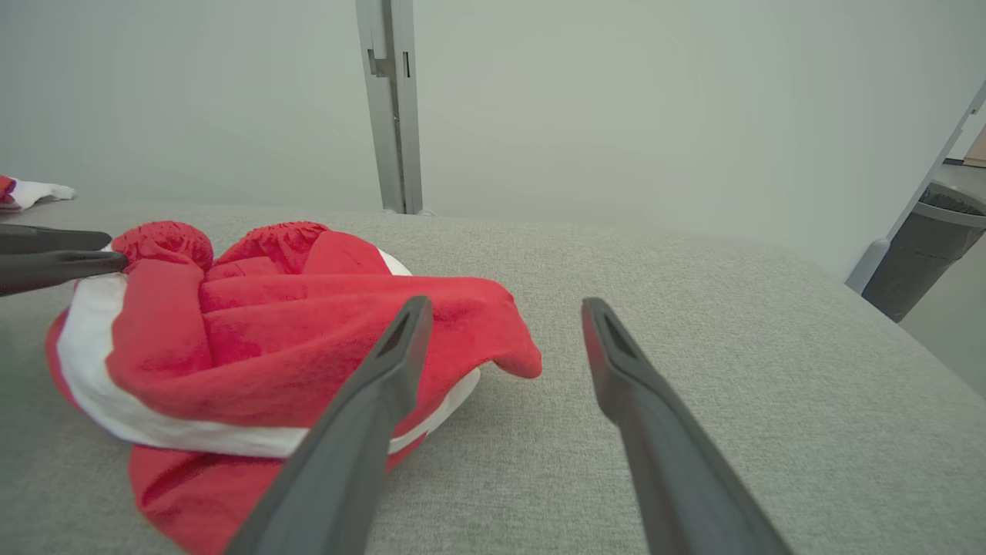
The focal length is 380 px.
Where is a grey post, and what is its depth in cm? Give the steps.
Location: (385, 111)
Edges: (369, 107), (416, 105)
Size in the image = √((416 - 369)² + (107 - 105)²) = 47 px
Physical size ≈ 8.0 cm
Distance = focal length × physical size / size in the image = 380 × 8.0 / 47 = 64.7 cm
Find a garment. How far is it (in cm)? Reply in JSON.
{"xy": [269, 331], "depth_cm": 15.9}
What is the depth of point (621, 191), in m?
0.697
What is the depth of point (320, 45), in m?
0.575
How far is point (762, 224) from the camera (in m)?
0.729
